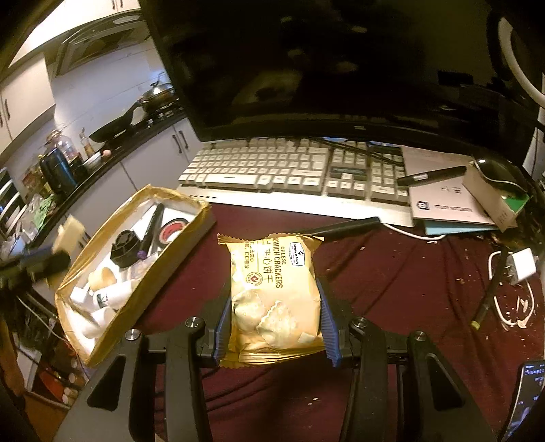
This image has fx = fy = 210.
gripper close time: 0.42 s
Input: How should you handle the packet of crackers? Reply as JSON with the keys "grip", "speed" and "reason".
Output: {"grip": "gentle", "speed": "slow", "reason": "the contents can crumble if squeezed"}
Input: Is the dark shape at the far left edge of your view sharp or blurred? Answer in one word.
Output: Blurred
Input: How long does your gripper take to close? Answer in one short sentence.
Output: The gripper takes 0.42 s to close.
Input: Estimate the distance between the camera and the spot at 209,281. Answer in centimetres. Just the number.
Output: 22.2
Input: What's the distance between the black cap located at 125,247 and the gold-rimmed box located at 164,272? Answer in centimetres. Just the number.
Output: 9.8
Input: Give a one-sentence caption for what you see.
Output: A gold cracker packet sits in front of a black gripper at a desk with a keyboard and a large dark screen, with a kitchen counter in the background.
